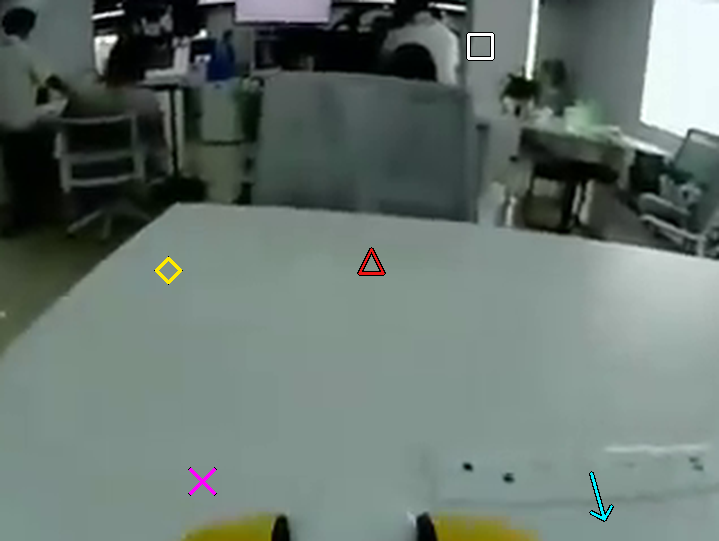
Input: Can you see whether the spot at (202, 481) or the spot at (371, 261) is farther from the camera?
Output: spot at (371, 261)
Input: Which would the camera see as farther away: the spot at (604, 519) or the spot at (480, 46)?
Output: spot at (480, 46)
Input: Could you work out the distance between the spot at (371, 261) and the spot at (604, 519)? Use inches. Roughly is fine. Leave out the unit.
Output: 17
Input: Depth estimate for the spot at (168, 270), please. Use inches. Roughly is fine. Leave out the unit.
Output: 24
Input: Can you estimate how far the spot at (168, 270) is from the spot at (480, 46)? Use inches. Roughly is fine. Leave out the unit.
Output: 189
